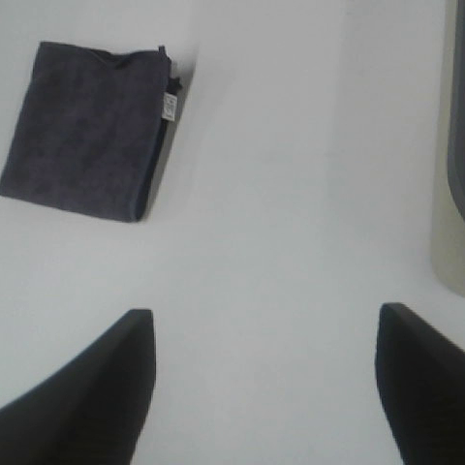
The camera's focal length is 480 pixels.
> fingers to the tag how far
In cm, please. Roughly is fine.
The tag is 38 cm away.
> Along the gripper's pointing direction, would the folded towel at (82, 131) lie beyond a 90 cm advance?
No
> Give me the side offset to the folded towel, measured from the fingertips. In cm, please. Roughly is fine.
Maybe 17 cm left.
